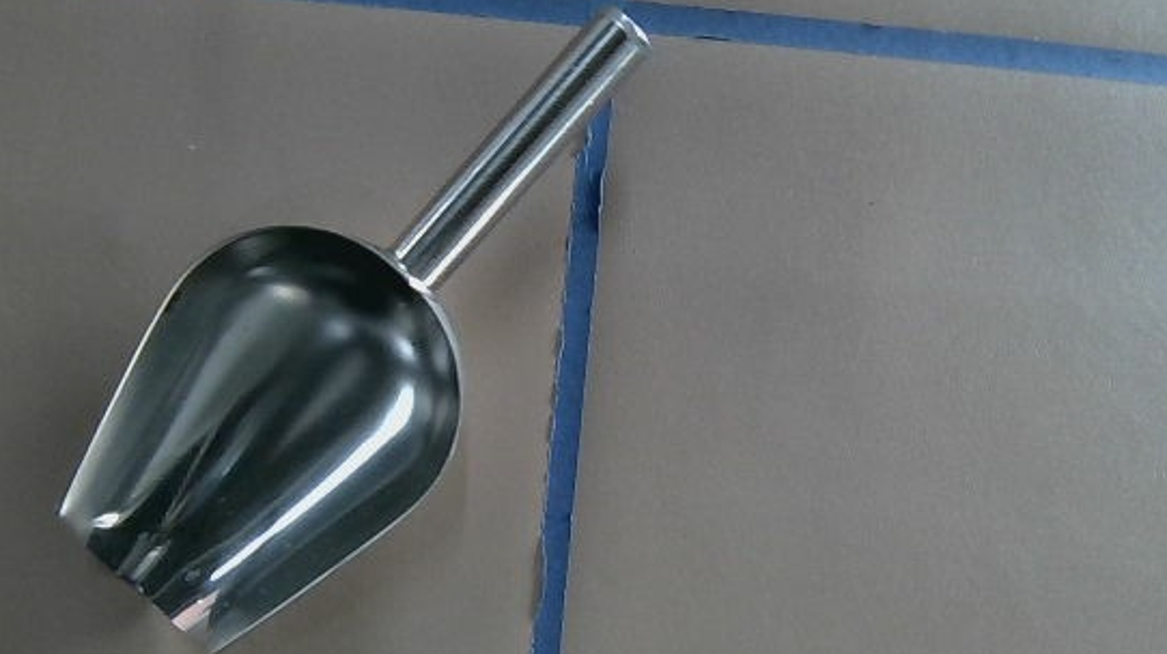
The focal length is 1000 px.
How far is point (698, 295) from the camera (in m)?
0.337
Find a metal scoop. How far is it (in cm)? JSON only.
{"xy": [278, 422], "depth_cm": 31.0}
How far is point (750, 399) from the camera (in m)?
0.340
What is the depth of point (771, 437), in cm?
34.1
